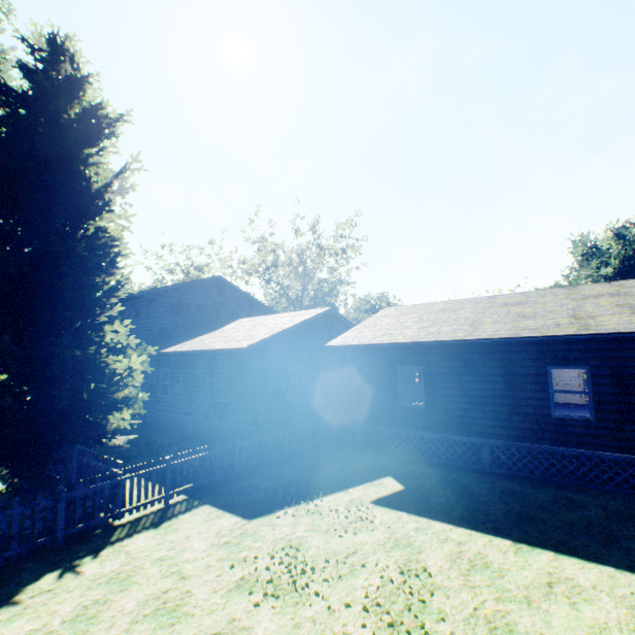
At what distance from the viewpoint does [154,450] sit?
48.7ft

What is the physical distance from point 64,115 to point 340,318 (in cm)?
1446

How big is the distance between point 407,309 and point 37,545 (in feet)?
51.9

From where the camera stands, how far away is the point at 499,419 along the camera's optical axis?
36.2ft

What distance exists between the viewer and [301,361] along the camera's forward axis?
16912 mm

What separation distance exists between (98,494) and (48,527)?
1021 millimetres

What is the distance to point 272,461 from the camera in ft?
42.3

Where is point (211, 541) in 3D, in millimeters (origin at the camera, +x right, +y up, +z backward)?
(-2363, -5042, -7338)

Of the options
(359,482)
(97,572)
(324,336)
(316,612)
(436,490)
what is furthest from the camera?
(324,336)

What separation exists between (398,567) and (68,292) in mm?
11413

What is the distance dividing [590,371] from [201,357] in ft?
52.0

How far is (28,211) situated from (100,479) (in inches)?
347

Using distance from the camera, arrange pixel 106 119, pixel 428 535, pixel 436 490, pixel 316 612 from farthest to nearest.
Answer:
pixel 106 119 → pixel 436 490 → pixel 428 535 → pixel 316 612

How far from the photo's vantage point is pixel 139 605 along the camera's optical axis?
547 centimetres

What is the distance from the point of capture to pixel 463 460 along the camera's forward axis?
12367mm

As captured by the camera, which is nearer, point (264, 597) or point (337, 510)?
point (264, 597)

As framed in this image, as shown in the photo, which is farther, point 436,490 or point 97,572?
point 436,490

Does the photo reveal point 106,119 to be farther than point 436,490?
Yes

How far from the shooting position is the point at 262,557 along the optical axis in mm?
6710

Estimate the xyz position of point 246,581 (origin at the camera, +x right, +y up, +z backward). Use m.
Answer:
(-1.28, -4.84, -5.96)

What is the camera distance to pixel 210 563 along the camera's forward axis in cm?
656

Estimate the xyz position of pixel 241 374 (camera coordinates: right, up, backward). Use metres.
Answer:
(-3.46, -2.65, -15.10)

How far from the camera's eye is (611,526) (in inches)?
294
